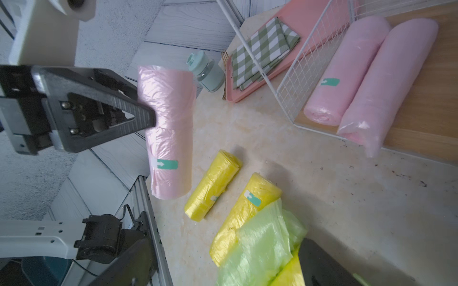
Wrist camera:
Is the gripper to the left of the pale pink cylindrical roll at (331, 97) in the image?
Answer:
Yes.
Robot self-check: advance 6 centimetres in gripper direction; still short of the pale pink cylindrical roll at (331, 97)?
Answer:
Yes.
Up or down in the image to point at the pale pink cylindrical roll at (331, 97)?
Answer:
In the picture, up.
